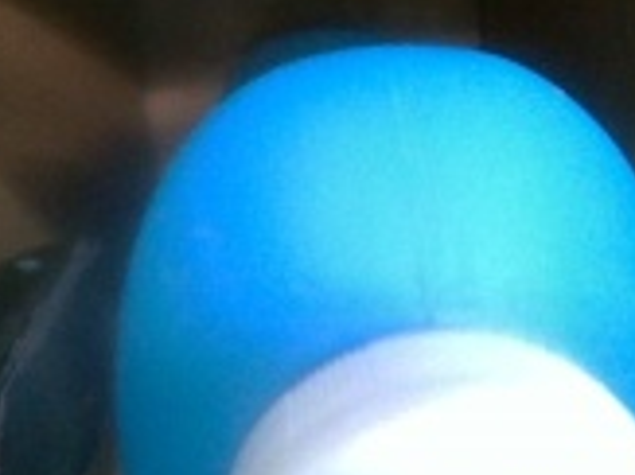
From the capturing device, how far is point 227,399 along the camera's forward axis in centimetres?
6.1

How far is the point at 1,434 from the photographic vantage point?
0.217 ft

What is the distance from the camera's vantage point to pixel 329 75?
69mm

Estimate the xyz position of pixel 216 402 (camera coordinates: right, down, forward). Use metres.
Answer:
(-0.008, 0.012, 0.062)

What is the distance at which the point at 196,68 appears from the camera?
0.229 meters

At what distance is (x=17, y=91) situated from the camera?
12.7cm

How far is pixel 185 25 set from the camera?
0.742 feet

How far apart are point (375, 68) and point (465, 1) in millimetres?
166

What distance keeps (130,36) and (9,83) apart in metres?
0.097

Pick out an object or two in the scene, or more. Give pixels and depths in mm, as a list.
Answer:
- blue rubber bulb [399, 258]: 61 mm

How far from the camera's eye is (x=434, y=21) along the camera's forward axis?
0.747 feet

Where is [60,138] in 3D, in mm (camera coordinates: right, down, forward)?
(-45, -17, 146)

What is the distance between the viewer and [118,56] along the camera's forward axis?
201 millimetres
